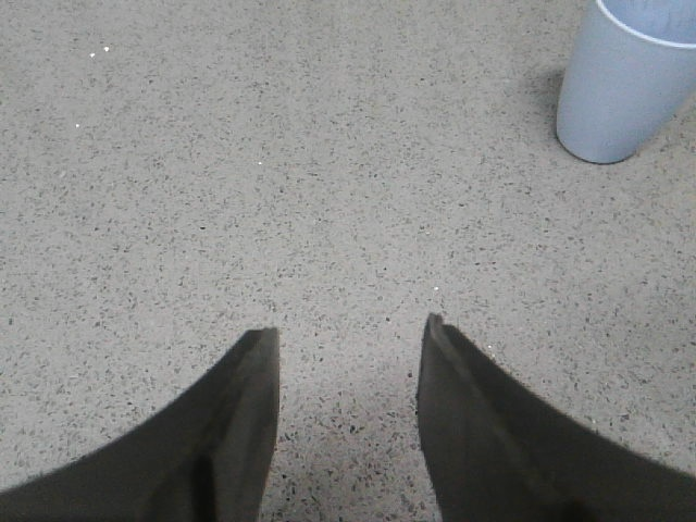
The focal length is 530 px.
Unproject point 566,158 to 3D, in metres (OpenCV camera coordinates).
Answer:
(0.147, -0.053, 0.363)

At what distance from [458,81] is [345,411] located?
10.18 inches

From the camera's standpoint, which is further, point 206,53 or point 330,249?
point 206,53

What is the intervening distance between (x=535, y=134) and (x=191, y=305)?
0.840 feet

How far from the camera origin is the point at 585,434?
0.073 metres

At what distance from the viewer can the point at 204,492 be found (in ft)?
0.235

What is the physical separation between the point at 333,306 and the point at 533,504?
24.1cm

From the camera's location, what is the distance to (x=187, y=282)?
31.3 centimetres

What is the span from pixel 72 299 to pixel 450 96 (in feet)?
0.937

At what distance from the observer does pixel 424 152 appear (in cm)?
36.6

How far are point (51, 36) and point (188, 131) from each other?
162 millimetres

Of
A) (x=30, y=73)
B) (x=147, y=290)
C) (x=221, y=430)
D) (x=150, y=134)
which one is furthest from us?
(x=30, y=73)

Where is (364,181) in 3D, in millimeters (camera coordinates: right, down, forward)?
(11, -37, 353)

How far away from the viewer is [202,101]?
1.287ft

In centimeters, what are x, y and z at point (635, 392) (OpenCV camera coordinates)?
(14.9, 8.1, 27.9)

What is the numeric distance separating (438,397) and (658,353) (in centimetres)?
24.1

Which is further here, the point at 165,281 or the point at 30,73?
the point at 30,73

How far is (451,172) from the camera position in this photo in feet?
1.171

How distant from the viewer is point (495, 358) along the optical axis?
288 mm

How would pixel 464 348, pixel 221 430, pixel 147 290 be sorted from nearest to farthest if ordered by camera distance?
1. pixel 221 430
2. pixel 464 348
3. pixel 147 290

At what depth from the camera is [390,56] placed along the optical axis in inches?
16.51

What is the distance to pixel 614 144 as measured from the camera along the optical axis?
1.106 ft
